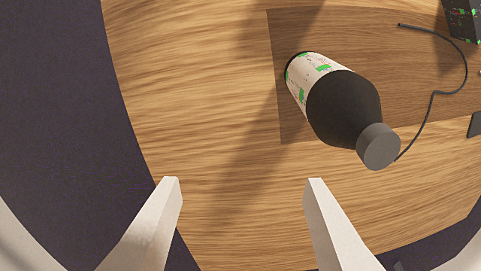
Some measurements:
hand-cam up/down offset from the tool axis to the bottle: Up by 15 millimetres.
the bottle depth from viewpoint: 145 millimetres.
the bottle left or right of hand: Right.
